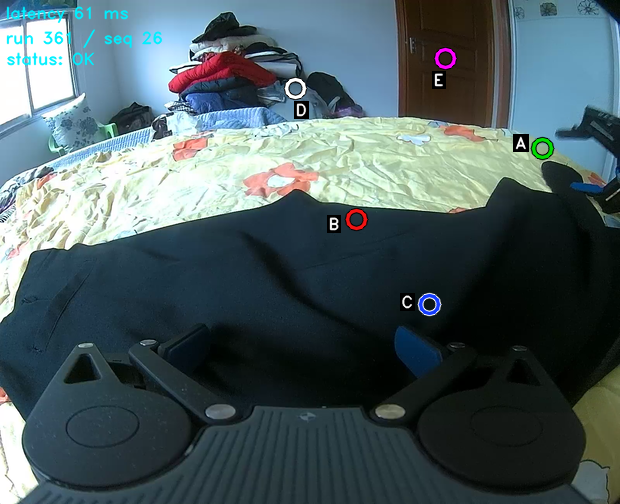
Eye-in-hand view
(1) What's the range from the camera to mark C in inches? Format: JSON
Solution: {"result_in": 5.9}
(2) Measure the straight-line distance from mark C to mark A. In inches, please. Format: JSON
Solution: {"result_in": 22.8}
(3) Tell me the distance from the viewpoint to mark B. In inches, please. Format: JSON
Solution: {"result_in": 8.1}
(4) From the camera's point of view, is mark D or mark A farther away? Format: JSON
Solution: {"result": "mark D"}
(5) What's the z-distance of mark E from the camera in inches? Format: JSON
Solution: {"result_in": 67.8}
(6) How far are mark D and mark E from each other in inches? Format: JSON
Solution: {"result_in": 50.5}
